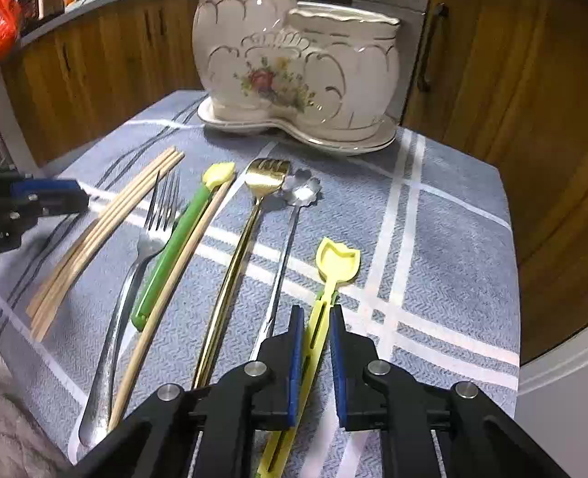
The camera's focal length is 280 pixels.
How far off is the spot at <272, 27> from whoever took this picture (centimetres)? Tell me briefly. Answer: Maybe 16.1 cm.
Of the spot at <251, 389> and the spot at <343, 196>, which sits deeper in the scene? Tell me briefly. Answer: the spot at <343, 196>
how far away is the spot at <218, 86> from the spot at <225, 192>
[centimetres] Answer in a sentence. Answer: That's roughly 9.1 cm.
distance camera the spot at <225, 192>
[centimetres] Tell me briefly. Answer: Maybe 19.9 cm.
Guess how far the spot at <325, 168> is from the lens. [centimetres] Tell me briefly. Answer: Maybe 21.8 cm.
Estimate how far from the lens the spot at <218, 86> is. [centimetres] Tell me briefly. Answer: Somewhere near 20.0 cm.
